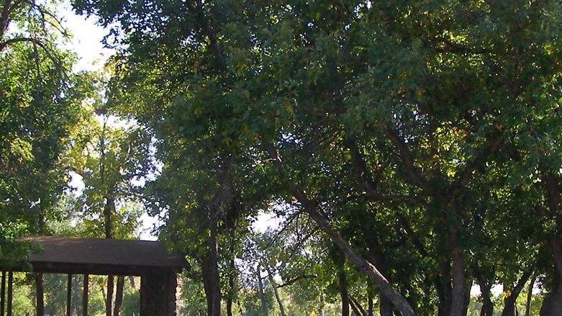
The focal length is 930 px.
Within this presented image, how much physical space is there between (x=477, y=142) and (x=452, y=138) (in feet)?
11.3

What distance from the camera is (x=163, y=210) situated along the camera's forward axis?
79.9 feet

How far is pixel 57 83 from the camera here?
21.6 m

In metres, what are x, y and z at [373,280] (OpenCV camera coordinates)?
(1.73, 2.27, 17.31)

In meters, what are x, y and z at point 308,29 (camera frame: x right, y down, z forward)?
(0.44, -2.05, 14.97)

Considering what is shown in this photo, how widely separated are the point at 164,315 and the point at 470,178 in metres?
15.2

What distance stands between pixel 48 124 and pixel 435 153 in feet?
29.7

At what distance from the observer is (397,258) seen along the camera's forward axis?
65.1ft

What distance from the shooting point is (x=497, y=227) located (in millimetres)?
19111

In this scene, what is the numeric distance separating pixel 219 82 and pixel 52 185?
31.9ft

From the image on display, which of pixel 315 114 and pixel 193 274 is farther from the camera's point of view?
pixel 193 274

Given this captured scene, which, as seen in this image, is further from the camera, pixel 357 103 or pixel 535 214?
pixel 535 214

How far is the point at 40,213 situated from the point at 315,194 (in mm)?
8268

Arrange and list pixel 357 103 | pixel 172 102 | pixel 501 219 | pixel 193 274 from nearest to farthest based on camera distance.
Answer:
pixel 357 103 < pixel 172 102 < pixel 501 219 < pixel 193 274

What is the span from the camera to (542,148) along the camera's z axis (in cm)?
1200

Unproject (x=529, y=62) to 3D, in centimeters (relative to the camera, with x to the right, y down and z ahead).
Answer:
(343, -131, 1282)

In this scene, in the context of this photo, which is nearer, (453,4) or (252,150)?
(453,4)

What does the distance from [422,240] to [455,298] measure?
183 inches

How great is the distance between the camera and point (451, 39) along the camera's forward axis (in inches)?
571

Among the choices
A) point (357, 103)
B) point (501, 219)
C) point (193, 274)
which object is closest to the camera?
point (357, 103)

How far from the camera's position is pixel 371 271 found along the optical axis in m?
17.1

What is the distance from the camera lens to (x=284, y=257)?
22.9 metres

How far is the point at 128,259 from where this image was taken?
92.0 ft
